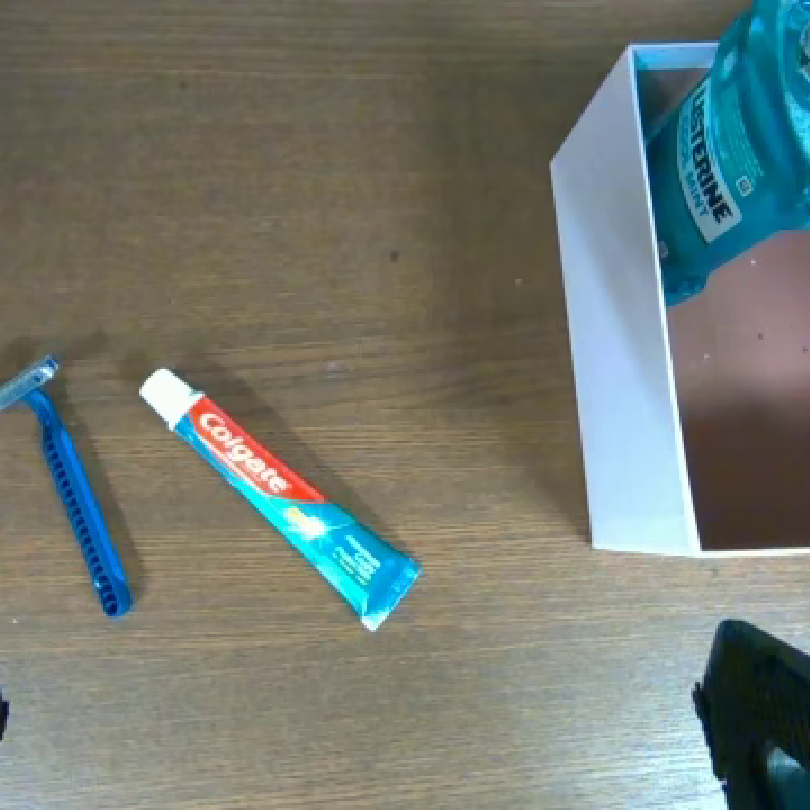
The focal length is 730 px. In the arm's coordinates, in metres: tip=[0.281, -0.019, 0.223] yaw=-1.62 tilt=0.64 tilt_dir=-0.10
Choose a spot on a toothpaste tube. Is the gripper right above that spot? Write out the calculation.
Toothpaste tube: pixel (363, 565)
Spot straight below the gripper: (332, 581)
Gap right in the picture ≈ 0.013 m
Gap up in the picture ≈ 0.007 m
Picture right, in the arm's axes = (cos(yaw), sin(yaw)) = (cos(-1.62), sin(-1.62)) = (-0.049, -0.999)
Picture up, in the arm's axes = (-sin(yaw), cos(yaw)) = (0.999, -0.049)
Move = gap right × picture right + gap up × picture up = 0.013 × (-0.049, -0.999) + 0.007 × (0.999, -0.049) = (0.006, -0.013) m
Target = tip + move = (0.281, -0.019) + (0.006, -0.013) = (0.287, -0.032) m
Distance to move = √(0.006² + (-0.013)²) = 0.014 m
Lined up (within 0.02 m)? 0.014 < 0.02, so yes
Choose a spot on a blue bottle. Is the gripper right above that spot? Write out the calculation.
Blue bottle: pixel (763, 147)
Spot straight below the gripper: (332, 581)
Gap right in the picture ≈ 0.136 m
Gap up in the picture ≈ 0.144 m
Picture right, in the arm's axes = (cos(yaw), sin(yaw)) = (cos(-1.62), sin(-1.62)) = (-0.049, -0.999)
Picture up, in the arm's axes = (-sin(yaw), cos(yaw)) = (0.999, -0.049)
Move = gap right × picture right + gap up × picture up = 0.136 × (-0.049, -0.999) + 0.144 × (0.999, -0.049) = (0.137, -0.143) m
Target = tip + move = (0.281, -0.019) + (0.137, -0.143) = (0.418, -0.162) m
Distance to move = √(0.137² + (-0.143)²) = 0.198 m
Lined up (within 0.02 m)? 0.198 ≥ 0.02, so no
